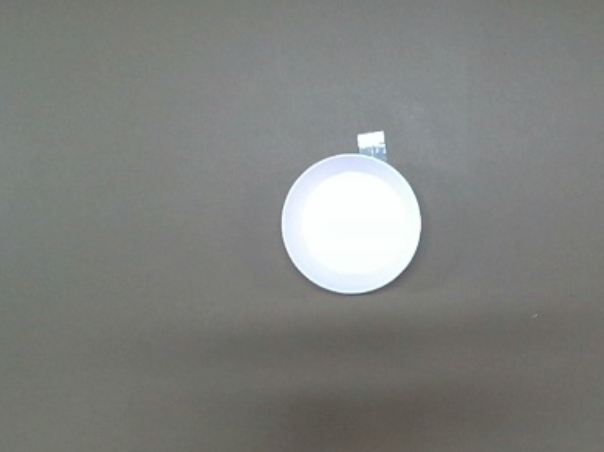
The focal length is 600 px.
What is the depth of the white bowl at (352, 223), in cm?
55.3
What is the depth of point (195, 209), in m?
0.557
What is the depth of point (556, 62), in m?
0.542
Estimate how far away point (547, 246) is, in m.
0.558
